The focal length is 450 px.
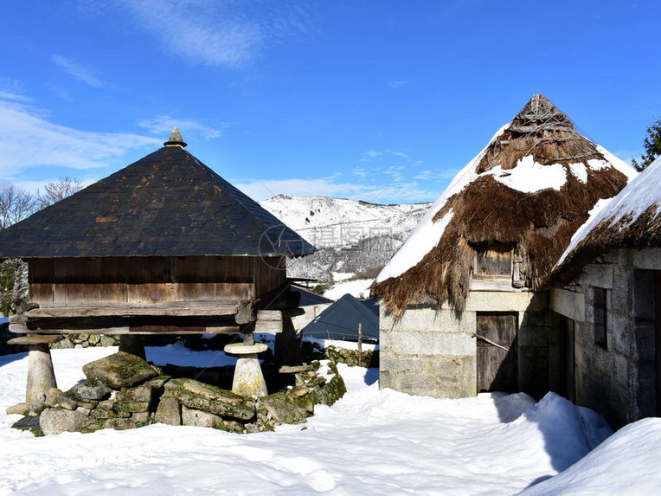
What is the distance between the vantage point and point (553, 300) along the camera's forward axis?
864cm

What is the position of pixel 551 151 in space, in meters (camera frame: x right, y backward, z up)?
(5.05, -10.43, 2.20)

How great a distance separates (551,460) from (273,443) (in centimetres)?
379

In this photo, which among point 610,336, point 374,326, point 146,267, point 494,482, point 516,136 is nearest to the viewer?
point 494,482

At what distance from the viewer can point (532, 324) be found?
9.02m

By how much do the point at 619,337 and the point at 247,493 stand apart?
186 inches

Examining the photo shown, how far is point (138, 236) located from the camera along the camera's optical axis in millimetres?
8496

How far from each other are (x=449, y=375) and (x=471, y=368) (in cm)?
45

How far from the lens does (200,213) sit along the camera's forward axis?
8.96 meters

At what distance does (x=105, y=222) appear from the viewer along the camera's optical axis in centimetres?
893

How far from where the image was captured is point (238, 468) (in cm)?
575

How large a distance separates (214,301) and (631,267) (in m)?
6.57

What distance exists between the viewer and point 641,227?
459 cm

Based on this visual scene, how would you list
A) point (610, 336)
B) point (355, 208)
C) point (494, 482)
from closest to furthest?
1. point (494, 482)
2. point (610, 336)
3. point (355, 208)

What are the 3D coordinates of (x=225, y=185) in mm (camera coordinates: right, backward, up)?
(-2365, -10180, 1400)

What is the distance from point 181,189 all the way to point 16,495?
19.5ft

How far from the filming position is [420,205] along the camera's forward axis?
6883cm

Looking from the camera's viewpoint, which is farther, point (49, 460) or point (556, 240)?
point (556, 240)

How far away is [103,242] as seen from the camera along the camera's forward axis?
27.7 feet

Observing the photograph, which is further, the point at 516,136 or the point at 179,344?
the point at 179,344

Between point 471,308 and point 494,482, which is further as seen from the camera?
point 471,308

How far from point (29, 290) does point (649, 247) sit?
1004cm

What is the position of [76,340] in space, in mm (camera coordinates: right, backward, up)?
(-8979, -15959, -3272)
